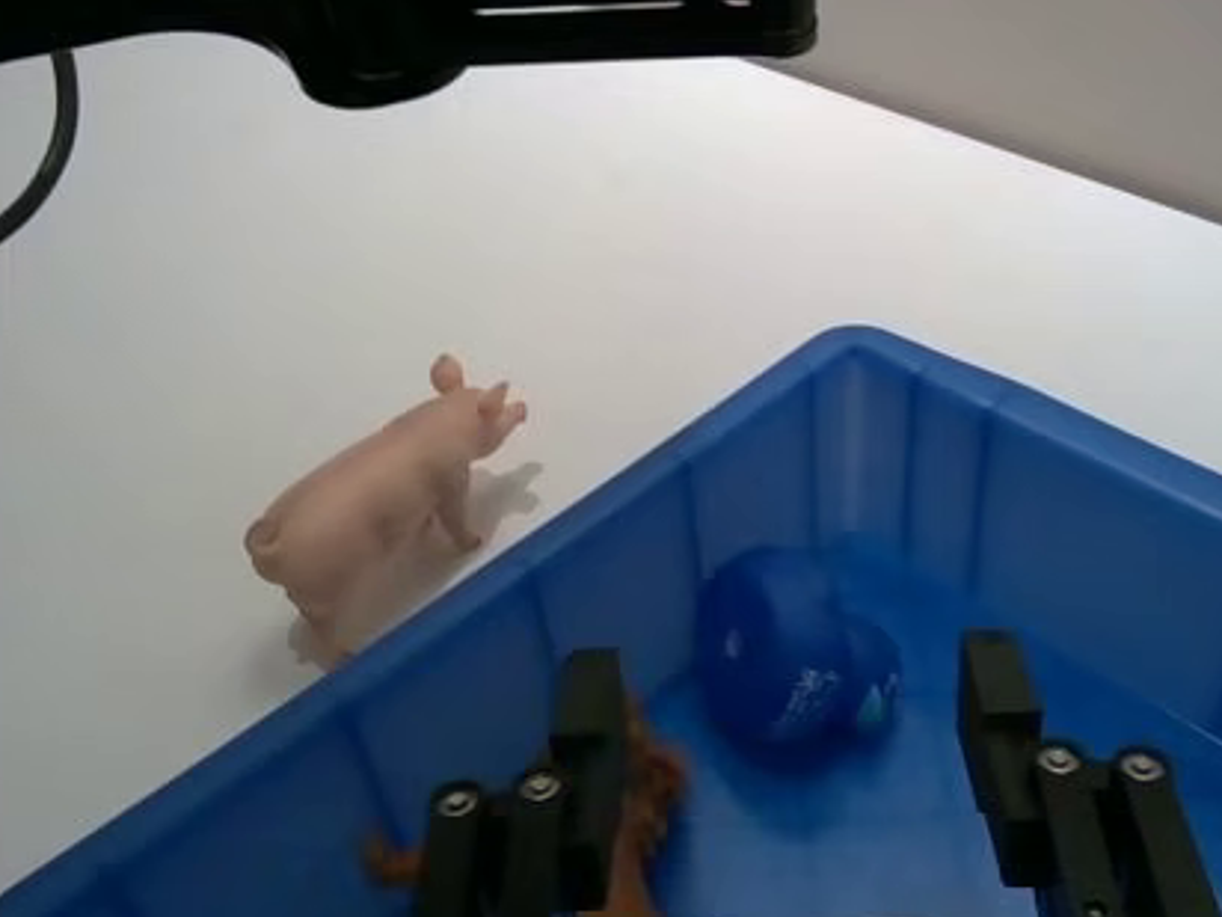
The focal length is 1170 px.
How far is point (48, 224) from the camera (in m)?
0.520
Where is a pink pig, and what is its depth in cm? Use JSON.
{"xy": [324, 538], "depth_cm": 30.2}
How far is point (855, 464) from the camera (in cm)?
33.6
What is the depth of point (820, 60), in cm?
61.7
